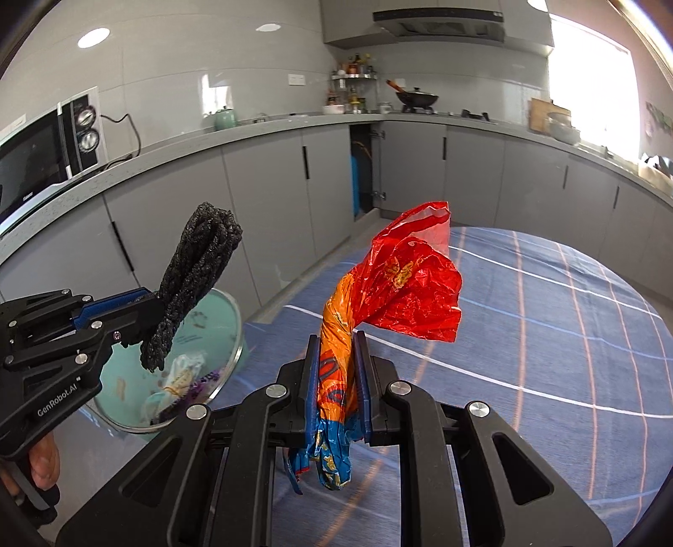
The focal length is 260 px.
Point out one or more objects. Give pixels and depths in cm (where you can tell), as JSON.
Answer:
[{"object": "microwave", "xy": [38, 147]}, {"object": "blue checked cloth", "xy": [547, 337], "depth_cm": 18.9}, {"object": "teal metal basin", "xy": [122, 400]}]

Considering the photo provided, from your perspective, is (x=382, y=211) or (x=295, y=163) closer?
(x=295, y=163)

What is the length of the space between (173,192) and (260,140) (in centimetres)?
36.1

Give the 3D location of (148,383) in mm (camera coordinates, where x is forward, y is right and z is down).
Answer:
(298, -283, 164)

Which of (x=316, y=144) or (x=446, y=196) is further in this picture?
(x=446, y=196)

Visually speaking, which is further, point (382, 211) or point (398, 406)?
point (382, 211)

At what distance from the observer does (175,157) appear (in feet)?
1.77

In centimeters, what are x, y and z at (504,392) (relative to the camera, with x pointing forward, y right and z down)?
(15.6, 13.4, 9.2)

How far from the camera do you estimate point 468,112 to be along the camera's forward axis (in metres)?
1.30

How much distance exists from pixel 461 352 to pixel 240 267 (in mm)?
839

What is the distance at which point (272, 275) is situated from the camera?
1.07 m

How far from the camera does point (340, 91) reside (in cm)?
176.3

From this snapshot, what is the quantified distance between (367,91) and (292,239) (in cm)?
170.1

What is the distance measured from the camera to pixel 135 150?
82.2cm

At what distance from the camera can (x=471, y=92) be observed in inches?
55.52

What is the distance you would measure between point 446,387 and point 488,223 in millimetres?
1642

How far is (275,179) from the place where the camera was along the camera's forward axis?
0.91 metres

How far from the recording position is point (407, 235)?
0.14 metres
